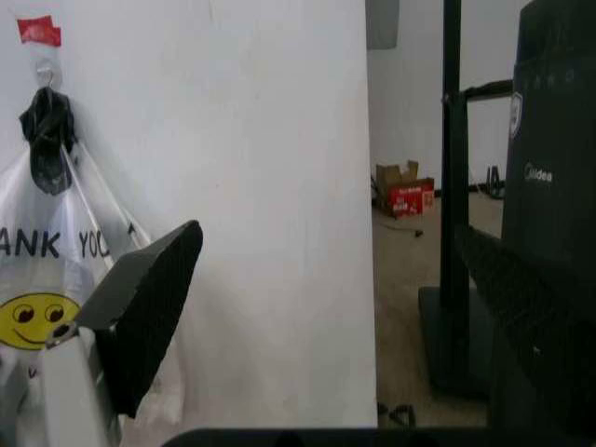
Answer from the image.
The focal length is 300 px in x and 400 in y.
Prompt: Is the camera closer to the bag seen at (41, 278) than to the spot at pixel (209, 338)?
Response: Yes

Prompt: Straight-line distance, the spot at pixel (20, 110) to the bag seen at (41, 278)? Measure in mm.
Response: Looks like 211 mm.

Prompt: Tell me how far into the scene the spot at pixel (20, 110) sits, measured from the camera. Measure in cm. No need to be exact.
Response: I'd say 48 cm.

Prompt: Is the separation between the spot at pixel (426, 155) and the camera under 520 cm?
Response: Yes

